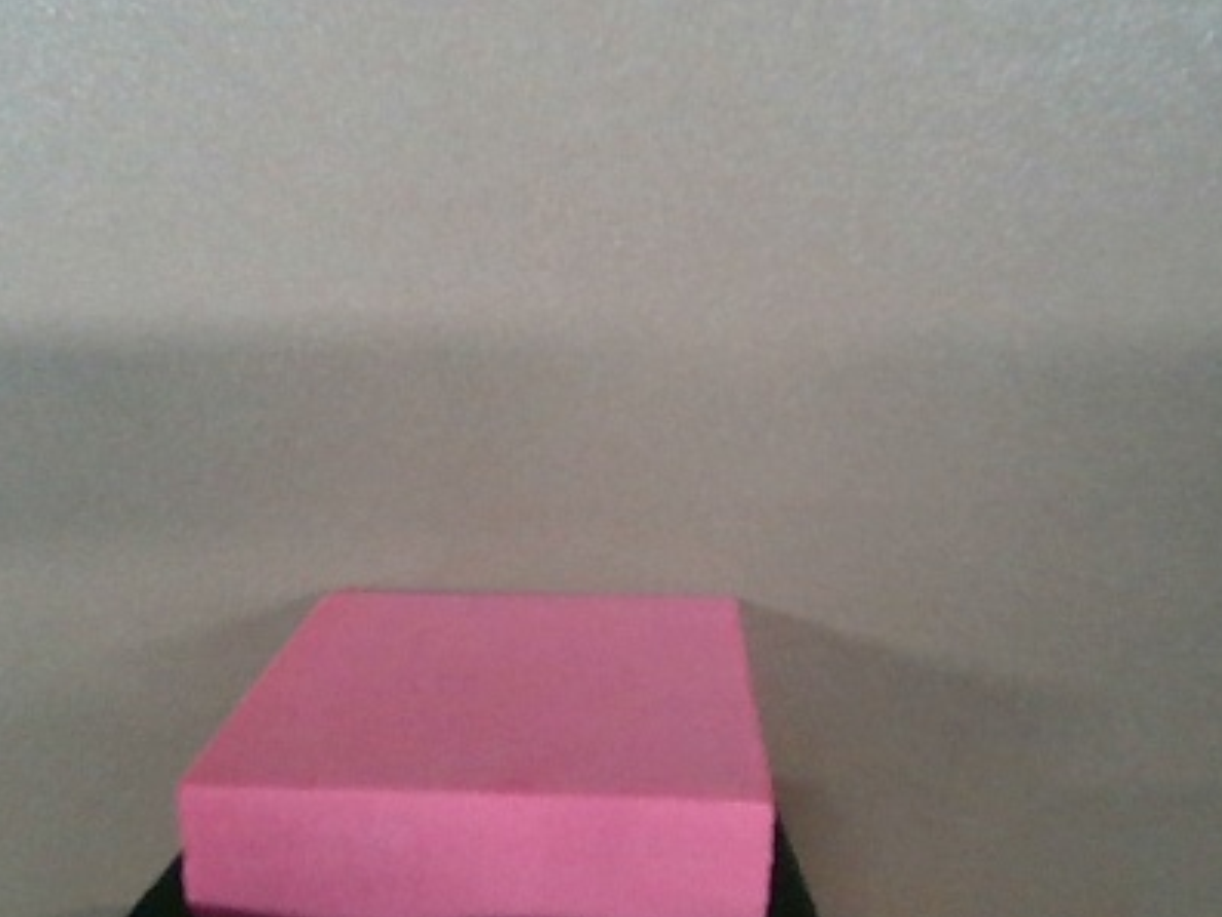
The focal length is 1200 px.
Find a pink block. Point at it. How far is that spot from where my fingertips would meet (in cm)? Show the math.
Where the fingertips would meet: pixel (499, 885), depth ~ 16.4 cm
Pink block: pixel (479, 813), depth ~ 11.6 cm
Ahead = object depth - fingertip depth = 11.6 - 16.4 = -4.8 cm
Right of the fingertips ~ 0.1 cm
Down from the fingertips ~ -2.5 cm
Distance = sqrt(ahead**2 + right**2 + down**2) = sqrt((-4.8)**2 + 0.1**2 + (-2.5)**2) = 5.4 cm
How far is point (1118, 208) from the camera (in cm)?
15.5
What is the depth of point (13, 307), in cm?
17.0
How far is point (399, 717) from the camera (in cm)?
13.3
